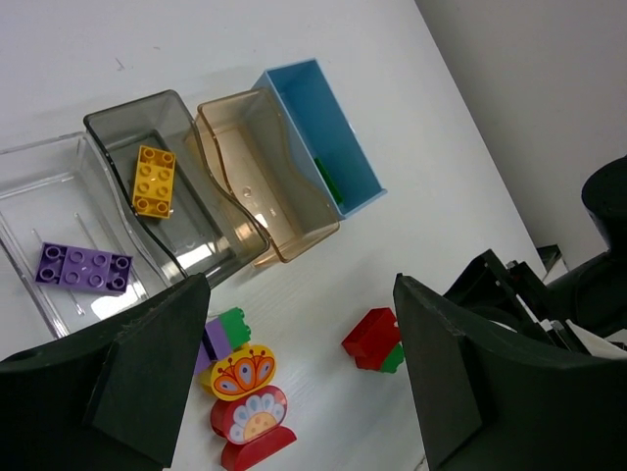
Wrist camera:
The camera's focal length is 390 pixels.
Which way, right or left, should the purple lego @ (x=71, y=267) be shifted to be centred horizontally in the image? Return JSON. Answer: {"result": "right"}
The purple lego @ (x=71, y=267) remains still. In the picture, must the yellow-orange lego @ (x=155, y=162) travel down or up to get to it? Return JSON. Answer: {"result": "down"}
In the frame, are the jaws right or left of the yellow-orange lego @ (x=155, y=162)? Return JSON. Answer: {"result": "right"}
